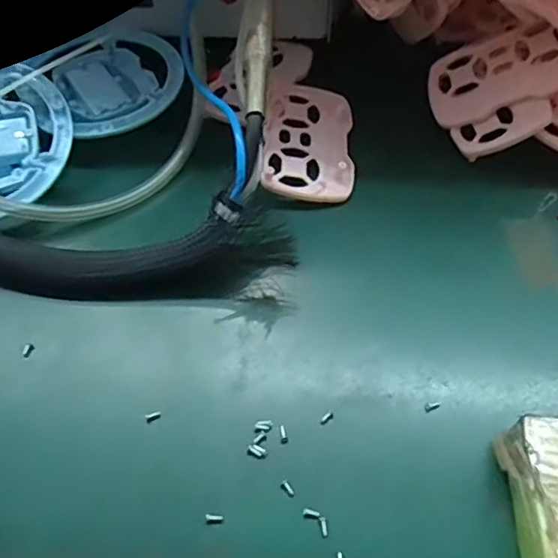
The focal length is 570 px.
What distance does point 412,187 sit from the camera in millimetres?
328

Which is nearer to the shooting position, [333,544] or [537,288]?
[333,544]

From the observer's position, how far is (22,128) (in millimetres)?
331

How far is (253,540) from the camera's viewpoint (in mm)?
219

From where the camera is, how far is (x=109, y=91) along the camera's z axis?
364 mm

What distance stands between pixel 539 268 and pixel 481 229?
0.119ft

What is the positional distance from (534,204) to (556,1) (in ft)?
0.360

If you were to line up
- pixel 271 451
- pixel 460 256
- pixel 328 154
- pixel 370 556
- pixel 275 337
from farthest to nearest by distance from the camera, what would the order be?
pixel 328 154 > pixel 460 256 > pixel 275 337 > pixel 271 451 > pixel 370 556

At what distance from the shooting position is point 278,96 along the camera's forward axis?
35.6 centimetres

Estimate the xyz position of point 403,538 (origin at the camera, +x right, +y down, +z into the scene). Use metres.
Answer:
(0.049, 0.101, 0.221)

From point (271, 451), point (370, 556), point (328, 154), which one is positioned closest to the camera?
point (370, 556)

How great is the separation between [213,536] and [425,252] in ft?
0.573

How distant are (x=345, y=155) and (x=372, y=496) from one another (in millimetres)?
193

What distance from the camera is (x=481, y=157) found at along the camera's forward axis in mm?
340

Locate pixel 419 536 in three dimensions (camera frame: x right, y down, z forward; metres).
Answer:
(0.055, 0.101, 0.222)

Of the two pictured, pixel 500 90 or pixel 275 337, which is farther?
pixel 500 90

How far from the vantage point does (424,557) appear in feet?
0.713

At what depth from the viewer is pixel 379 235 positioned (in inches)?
12.11

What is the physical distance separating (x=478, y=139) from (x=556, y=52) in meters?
0.064

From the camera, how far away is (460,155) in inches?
13.45

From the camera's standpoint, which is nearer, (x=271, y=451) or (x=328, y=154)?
(x=271, y=451)

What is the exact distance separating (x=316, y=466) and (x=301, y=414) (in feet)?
0.076

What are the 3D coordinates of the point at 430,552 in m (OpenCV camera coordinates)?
(0.058, 0.105, 0.218)
